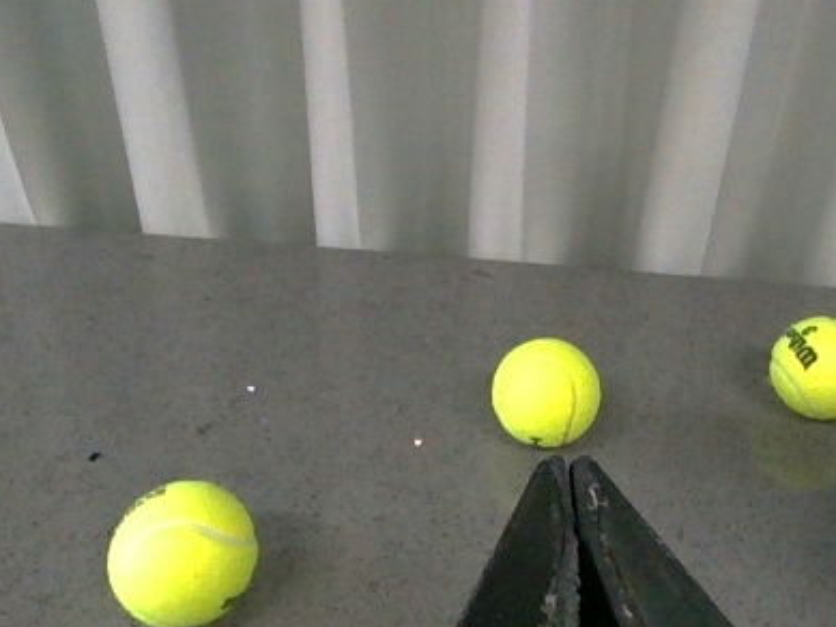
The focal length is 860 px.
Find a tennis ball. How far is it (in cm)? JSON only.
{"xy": [183, 548], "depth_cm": 38.6}
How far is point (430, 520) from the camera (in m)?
0.482
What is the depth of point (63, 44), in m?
0.715
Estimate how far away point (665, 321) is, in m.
0.684
